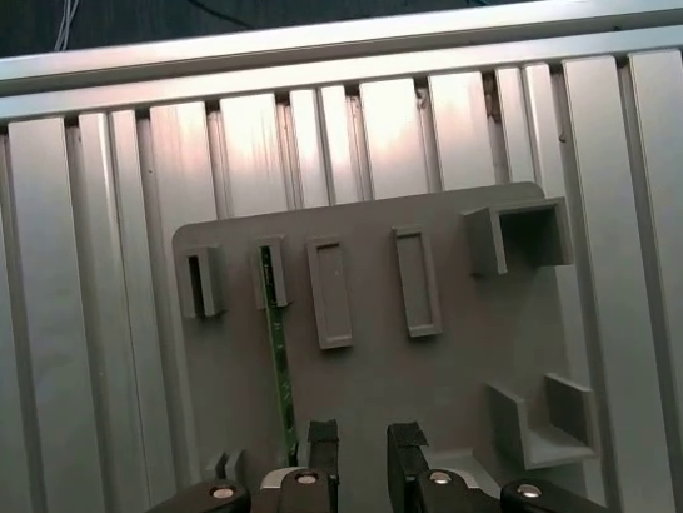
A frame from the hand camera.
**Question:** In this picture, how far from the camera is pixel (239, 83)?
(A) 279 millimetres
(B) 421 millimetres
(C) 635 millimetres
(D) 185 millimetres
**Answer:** A

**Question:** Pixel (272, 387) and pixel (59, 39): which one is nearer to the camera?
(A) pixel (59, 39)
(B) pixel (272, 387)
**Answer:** B

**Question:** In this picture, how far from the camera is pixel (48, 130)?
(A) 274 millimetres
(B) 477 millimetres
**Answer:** A

